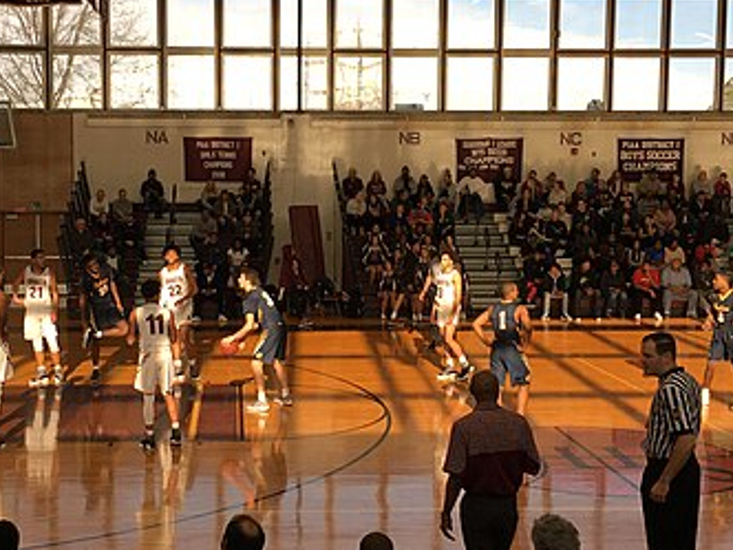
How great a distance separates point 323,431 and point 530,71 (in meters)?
17.5

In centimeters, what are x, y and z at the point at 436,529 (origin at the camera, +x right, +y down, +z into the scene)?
(52, 192, 915)

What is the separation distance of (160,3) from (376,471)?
61.4ft

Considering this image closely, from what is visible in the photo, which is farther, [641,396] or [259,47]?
[259,47]

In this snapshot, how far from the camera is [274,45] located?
2768cm

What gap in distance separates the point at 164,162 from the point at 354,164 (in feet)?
14.5

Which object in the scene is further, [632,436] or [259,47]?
[259,47]

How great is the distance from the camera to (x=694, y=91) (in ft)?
95.1

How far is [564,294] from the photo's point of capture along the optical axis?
944 inches

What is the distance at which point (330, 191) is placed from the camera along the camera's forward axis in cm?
2803

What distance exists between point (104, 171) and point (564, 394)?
50.2 feet

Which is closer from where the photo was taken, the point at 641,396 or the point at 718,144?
the point at 641,396

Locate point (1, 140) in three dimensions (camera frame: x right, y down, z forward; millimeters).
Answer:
(-7843, -2893, 25344)

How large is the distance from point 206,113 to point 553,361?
12440 mm

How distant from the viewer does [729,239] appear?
2709cm

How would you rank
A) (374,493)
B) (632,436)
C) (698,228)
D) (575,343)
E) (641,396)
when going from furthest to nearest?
(698,228) > (575,343) > (641,396) > (632,436) > (374,493)

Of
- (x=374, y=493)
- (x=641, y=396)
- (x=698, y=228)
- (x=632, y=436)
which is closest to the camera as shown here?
(x=374, y=493)

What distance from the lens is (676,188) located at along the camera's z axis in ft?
92.8

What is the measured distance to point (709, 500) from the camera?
10.1 metres

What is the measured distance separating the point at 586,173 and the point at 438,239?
482 cm

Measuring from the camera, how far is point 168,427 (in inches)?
504

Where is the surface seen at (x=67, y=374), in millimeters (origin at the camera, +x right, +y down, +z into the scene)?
(-4114, 1369, 16318)

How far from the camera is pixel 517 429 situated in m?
6.91
